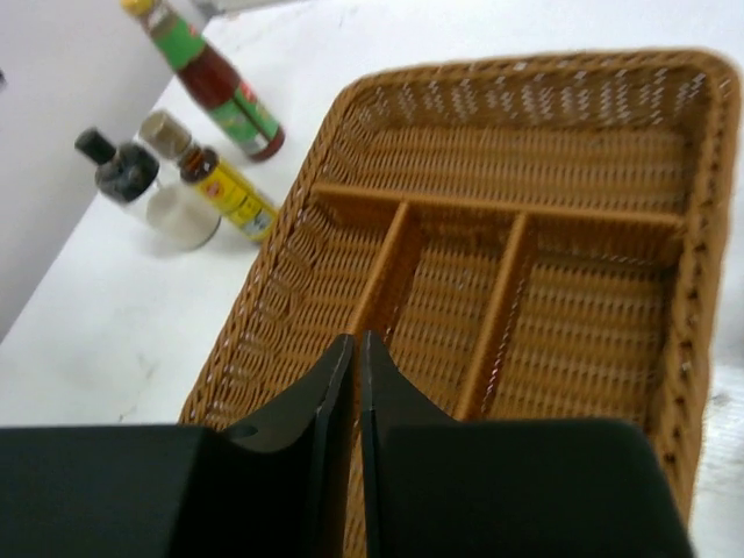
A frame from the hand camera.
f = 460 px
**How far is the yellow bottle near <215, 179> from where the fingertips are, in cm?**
27.7

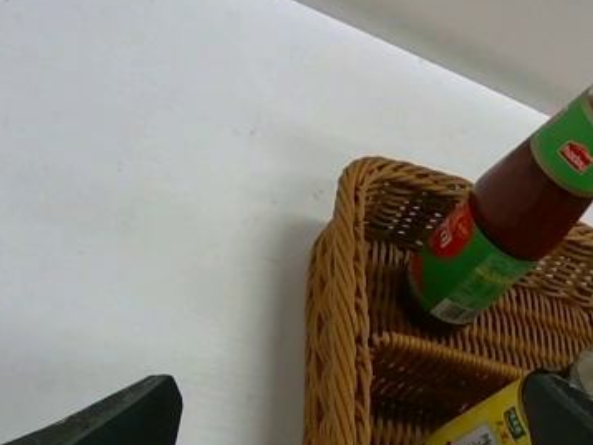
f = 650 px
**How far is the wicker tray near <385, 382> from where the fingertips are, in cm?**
17.7

